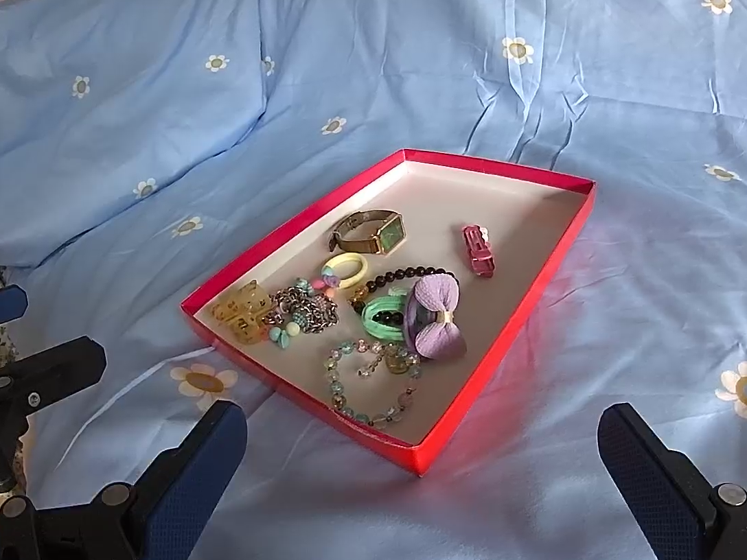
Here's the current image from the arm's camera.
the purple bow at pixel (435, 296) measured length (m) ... 0.05
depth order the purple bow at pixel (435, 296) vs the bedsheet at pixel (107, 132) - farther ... bedsheet
